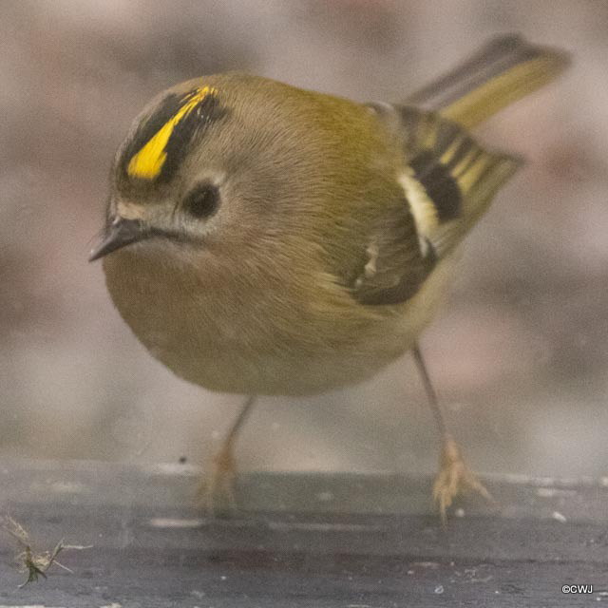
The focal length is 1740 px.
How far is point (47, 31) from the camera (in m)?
0.281
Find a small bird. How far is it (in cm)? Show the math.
Pixel: (303, 229)
Opposite edges: (128, 324), (565, 66)
Apparent size = √((565 - 128)² + (324 - 66)²) = 507 px
Actual size ≈ 7.0 cm
Depth = focal length × actual size / apparent size = 1740 × 7.0 / 507 = 24.0 cm
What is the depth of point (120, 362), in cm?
28.1
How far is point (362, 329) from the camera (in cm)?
24.5
